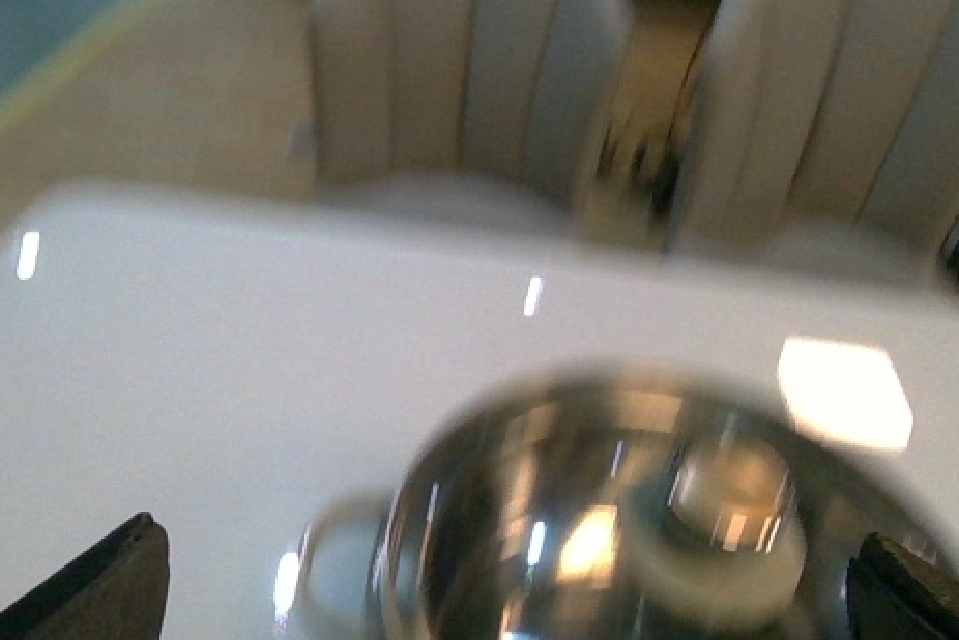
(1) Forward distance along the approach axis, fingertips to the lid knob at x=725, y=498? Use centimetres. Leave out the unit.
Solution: 15.3
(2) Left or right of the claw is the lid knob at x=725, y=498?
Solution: right
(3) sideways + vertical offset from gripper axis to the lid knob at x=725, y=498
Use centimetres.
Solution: right: 9.6 and down: 11.4
